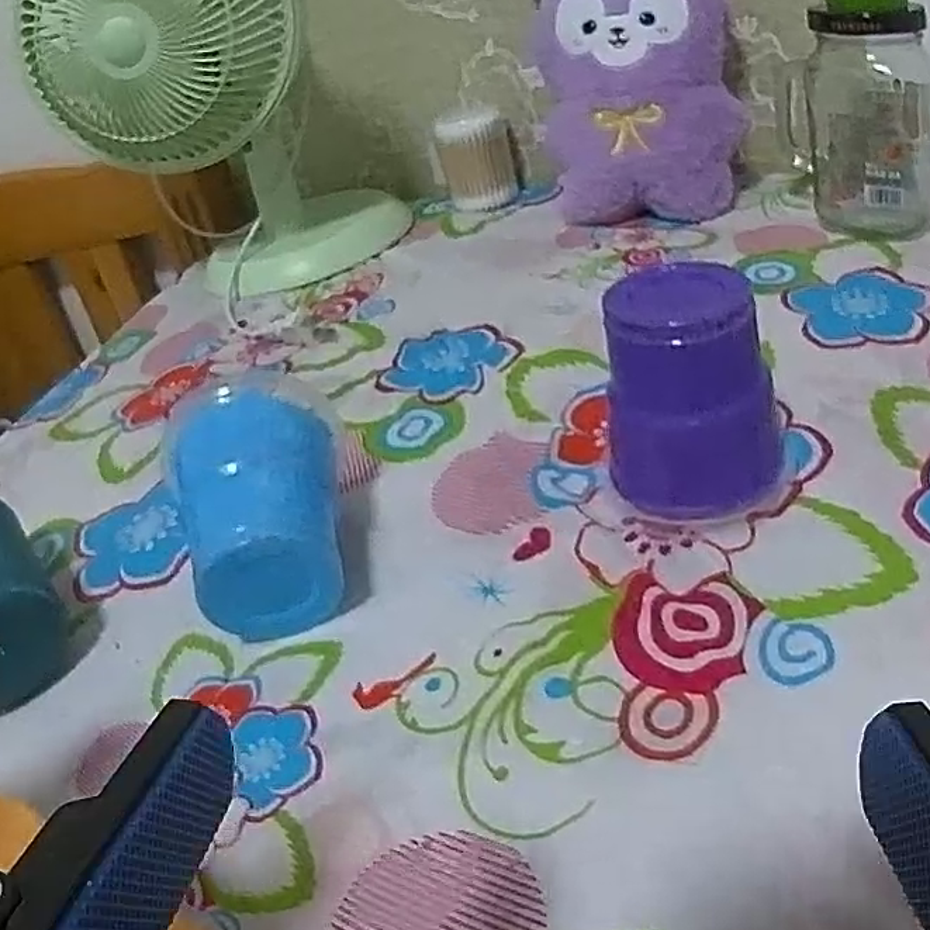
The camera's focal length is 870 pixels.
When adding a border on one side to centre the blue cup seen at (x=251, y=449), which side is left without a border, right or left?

right

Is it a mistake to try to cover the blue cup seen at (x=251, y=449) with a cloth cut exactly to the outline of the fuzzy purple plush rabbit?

no

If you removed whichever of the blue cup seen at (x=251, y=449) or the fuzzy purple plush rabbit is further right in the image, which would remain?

the blue cup

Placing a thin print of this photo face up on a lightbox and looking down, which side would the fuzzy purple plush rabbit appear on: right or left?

right

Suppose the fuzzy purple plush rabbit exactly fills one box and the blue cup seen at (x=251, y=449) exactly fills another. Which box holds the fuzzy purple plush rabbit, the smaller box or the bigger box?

the bigger box

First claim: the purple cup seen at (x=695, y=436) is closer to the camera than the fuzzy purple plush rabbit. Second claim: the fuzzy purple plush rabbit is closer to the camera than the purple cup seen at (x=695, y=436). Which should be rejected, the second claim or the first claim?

the second claim

